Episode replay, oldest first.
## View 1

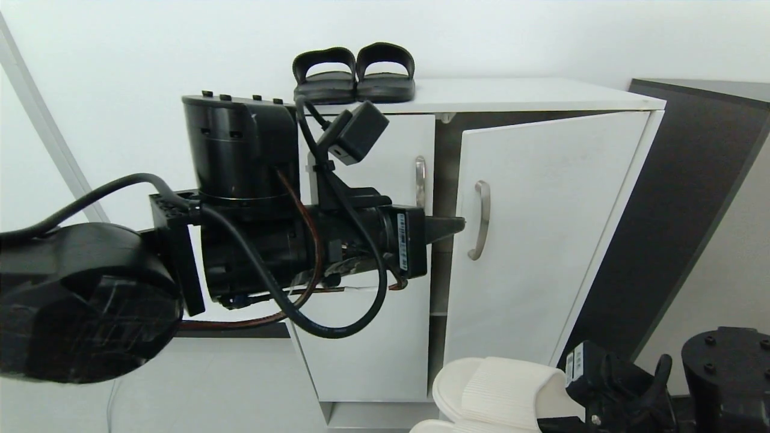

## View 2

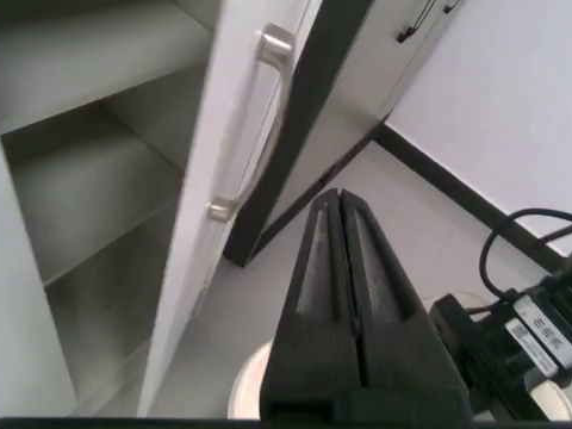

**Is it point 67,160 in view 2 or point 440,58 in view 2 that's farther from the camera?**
Point 440,58 in view 2.

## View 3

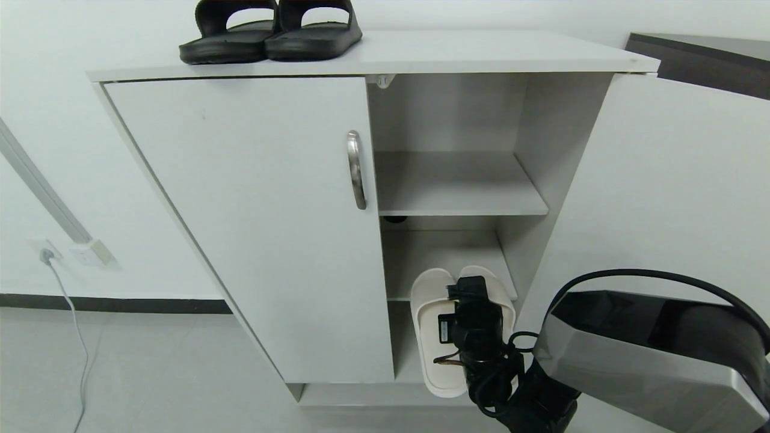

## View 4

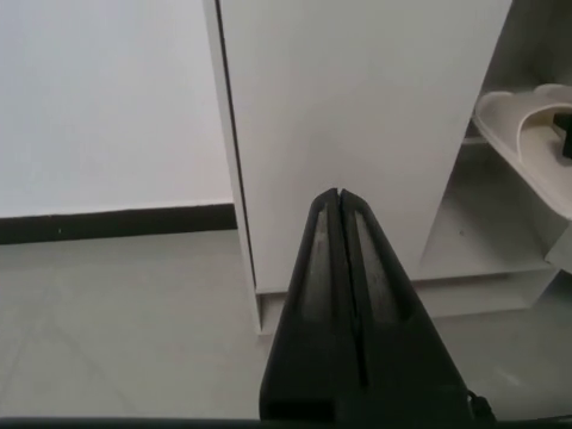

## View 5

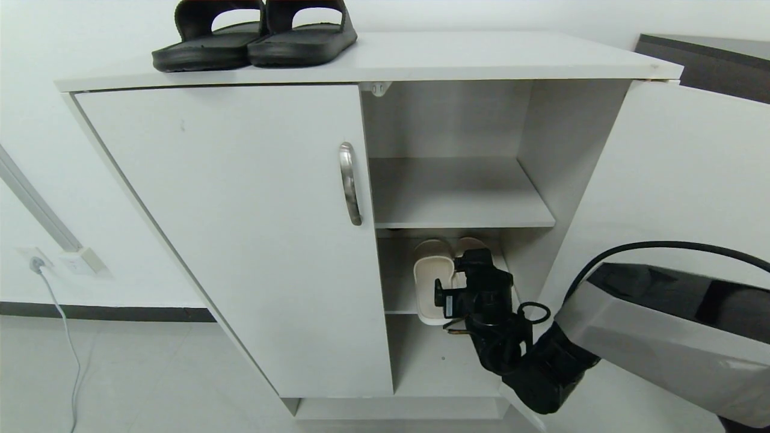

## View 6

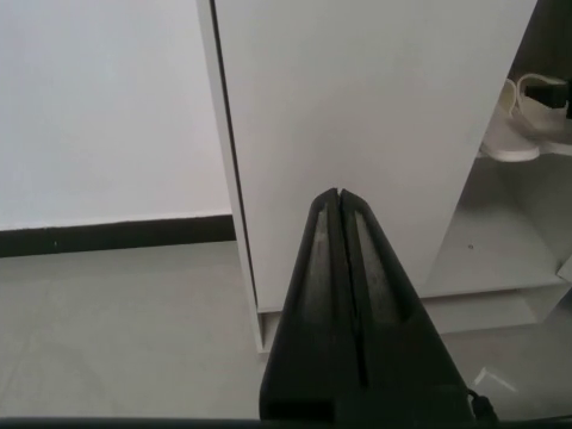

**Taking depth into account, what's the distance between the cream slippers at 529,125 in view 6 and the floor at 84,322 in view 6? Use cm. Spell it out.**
Seventy centimetres.

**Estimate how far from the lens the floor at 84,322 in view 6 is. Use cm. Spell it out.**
Sixty-four centimetres.

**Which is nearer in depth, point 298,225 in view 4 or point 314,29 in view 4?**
Point 314,29 in view 4.

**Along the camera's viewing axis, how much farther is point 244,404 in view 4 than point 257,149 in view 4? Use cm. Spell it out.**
Nineteen centimetres.

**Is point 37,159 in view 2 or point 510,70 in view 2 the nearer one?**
Point 37,159 in view 2.

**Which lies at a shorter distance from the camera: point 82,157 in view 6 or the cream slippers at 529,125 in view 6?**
The cream slippers at 529,125 in view 6.

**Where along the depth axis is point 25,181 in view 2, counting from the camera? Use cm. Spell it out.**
Thirty centimetres.

